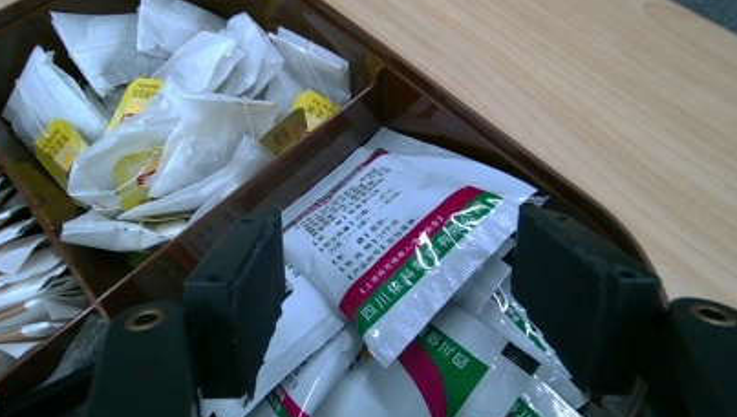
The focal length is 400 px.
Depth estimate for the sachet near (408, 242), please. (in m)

The depth is 0.122 m.

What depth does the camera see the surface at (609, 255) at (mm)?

About 71 mm from the camera.

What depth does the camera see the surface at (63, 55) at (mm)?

172 mm or so.

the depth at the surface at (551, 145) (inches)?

I'd estimate 7.9 in.

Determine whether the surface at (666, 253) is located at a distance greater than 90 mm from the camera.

Yes.

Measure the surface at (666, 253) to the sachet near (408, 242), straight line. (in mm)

It comes to 133 mm.

